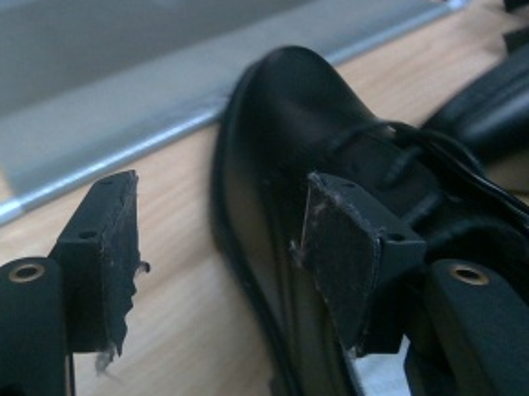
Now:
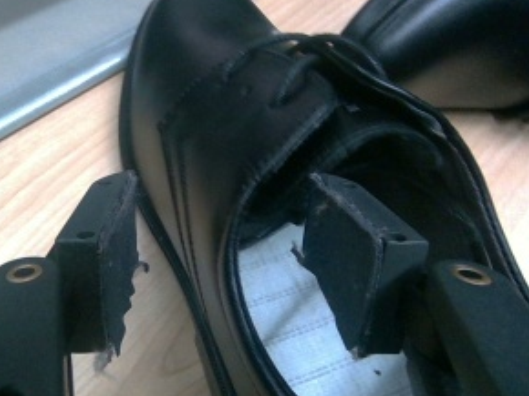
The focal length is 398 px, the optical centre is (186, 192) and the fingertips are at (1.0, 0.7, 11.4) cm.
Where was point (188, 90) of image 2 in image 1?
[292, 158]
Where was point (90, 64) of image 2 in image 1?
[186, 115]
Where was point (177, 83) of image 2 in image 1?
[279, 150]
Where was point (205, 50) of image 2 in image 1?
[305, 124]
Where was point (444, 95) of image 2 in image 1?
[521, 180]
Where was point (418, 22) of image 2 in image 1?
[505, 115]
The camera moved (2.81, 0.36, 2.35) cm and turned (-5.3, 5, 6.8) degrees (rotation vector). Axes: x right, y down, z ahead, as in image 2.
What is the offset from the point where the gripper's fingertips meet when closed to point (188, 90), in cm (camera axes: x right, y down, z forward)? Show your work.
Match in image 1: (292, 158)
Lens distortion: small
Without the rotation = (292, 158) rotated by (5.3, -5, -6.8) degrees = (250, 111)
Shift in x = 250 - 188 = 62 px
Pixels from centre = 250 - 186 = 64 px
Depth = (focal length * move right - pixels from centre * move ahead) / shift = (398 * 2.81 - 64 * 2.35) / 62 = (1118.38 - 150.4) / 62 = 967.98 / 62 = 15.6 cm
Right of the camera = (x - centre x) * depth / focal length = (188 - 186) * 15.6 / 398 = 0.1 cm
Down from the camera = (y - centre y) * depth / focal length = (90 - 192) * 15.6 / 398 = -4.0 cm
From the fingertips = (right, down, depth) - fingertips = (0.1, -4.0, 15.6) - (1.0, 0.7, 11.4) = (-0.9, -4.7, 4.2) cm
Is that point where the fingertips would close? no
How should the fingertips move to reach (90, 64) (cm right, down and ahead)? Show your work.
Match in image 1: (186, 115)
Lens distortion: small
Without the rotation = (186, 115) rotated by (5.3, -5, -6.8) degrees = (139, 78)
Shift in x = 139 - 90 = 49 px
Pixels from centre = 139 - 186 = -47 px
Depth = (focal length * move right - pixels from centre * move ahead) / shift = (398 * 2.81 - (-47) * 2.35) / 49 = (1118.38 - (-110.45)) / 49 = 1228.83 / 49 = 25.1 cm
Right of the camera = (x - centre x) * depth / focal length = (90 - 186) * 25.1 / 398 = -6.1 cm
Down from the camera = (y - centre y) * depth / focal length = (64 - 192) * 25.1 / 398 = -8.1 cm
From the fingertips = (right, down, depth) - fingertips = (-6.1, -8.1, 25.1) - (1.0, 0.7, 11.4) = (-7.1, -8.8, 13.7) cm
Is that point where the fingertips would close? no
